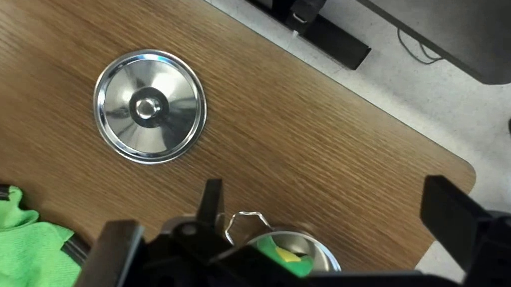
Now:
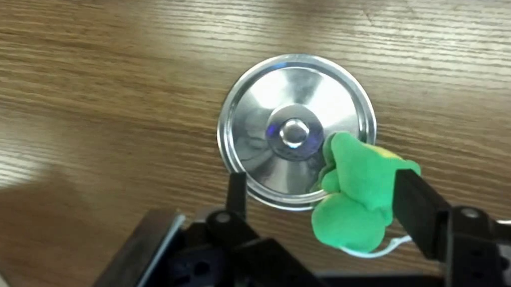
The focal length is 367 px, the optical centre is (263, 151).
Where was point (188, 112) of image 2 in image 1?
[85, 65]
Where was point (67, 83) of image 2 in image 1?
[0, 2]
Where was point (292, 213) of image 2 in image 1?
[133, 165]
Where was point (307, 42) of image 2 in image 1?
[186, 53]
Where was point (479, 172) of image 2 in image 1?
[260, 185]
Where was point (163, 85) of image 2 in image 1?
[74, 37]
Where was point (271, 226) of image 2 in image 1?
[116, 168]
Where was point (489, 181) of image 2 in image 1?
[264, 193]
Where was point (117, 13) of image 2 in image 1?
out of view
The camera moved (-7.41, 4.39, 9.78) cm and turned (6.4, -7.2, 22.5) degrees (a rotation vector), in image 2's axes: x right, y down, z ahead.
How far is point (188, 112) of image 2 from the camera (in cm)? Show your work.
Match in image 1: (85, 65)
Lens distortion: small
Corrected for the turn = (85, 65) rotated by (-6.4, 7.2, -22.5) degrees = (129, 171)
Shift in x = 129 - 188 = -59 px
Pixels from centre = 129 - 263 = -134 px
Depth = (focal length · move right - pixels from centre · move ahead) / shift = (367 · (-7.41) - (-134) · 9.78) / (-59) = (-2719.47 - (-1310.52)) / (-59) = -1408.95 / (-59) = 23.9 cm
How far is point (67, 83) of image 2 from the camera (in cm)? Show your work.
Match in image 1: (0, 2)
Lens distortion: small
Corrected for the turn = (0, 2) rotated by (-6.4, 7.2, -22.5) degrees = (43, 147)
Shift in y = 147 - 83 = 64 px
Pixels from centre = 147 - 151 = -4 px
Depth = (focal length · move down - pixels from centre · move ahead) / shift = (367 · 4.39 - (-4) · 9.78) / 64 = (1611.13 - (-39.12)) / 64 = 1650.25 / 64 = 25.8 cm
